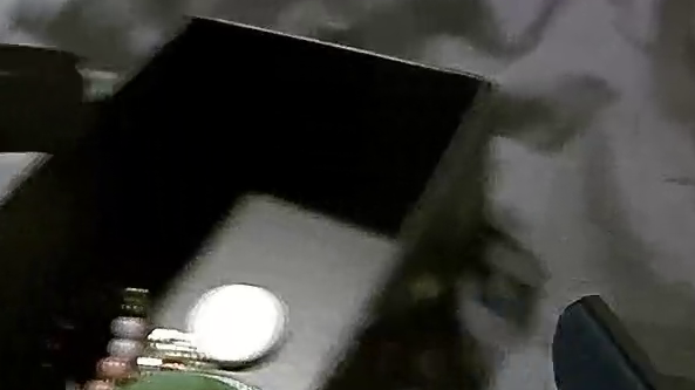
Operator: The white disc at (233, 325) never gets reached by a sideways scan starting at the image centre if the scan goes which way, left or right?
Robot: Right
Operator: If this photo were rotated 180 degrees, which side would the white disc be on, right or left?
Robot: Right
